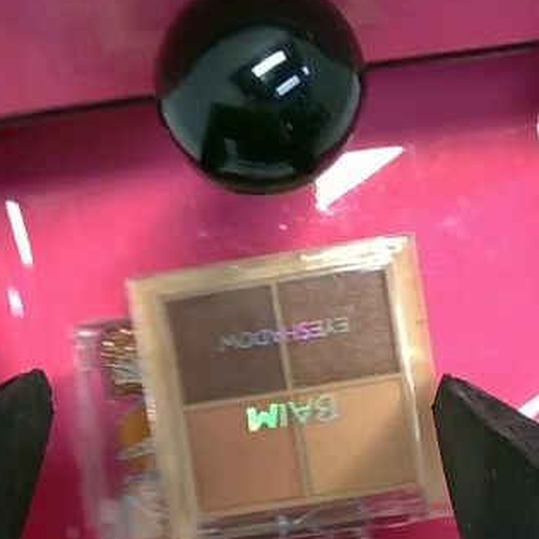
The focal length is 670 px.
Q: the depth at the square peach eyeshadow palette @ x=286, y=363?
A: 16.3 cm
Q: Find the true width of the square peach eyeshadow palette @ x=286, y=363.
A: 6.9 cm
